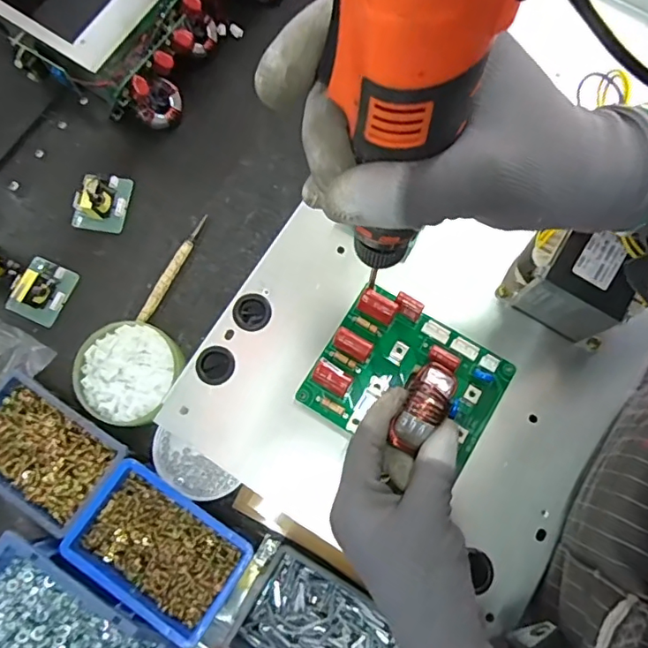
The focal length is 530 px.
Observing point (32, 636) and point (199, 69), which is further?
point (199, 69)

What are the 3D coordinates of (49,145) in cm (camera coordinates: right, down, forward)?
(-31.8, -20.7, 61.1)

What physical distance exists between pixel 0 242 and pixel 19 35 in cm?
22.6

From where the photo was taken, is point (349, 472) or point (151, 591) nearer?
point (349, 472)

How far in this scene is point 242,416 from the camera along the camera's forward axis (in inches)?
15.68

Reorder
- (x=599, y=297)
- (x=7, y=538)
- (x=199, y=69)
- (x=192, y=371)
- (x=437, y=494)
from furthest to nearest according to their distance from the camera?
(x=199, y=69)
(x=7, y=538)
(x=192, y=371)
(x=599, y=297)
(x=437, y=494)

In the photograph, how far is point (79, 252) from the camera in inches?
23.02

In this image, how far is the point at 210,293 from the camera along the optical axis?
56.9 cm

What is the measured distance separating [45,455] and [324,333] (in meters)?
0.29

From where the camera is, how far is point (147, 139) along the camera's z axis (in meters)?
0.61

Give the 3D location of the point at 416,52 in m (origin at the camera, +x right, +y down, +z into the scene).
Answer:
(0.025, -0.073, 0.142)

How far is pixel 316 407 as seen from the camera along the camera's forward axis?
0.38m

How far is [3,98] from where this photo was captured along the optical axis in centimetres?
62.1

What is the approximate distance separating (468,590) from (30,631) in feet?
1.22

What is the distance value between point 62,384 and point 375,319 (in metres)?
0.36

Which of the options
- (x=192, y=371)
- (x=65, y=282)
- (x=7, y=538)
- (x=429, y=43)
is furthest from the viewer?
(x=65, y=282)

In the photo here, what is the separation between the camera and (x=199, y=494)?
50.9cm

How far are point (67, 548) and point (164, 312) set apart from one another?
9.33 inches

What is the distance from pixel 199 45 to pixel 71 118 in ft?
0.57

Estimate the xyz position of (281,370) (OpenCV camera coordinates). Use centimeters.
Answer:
(-3.3, 3.6, 41.1)

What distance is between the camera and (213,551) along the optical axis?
0.48m

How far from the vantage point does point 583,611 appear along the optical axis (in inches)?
11.97
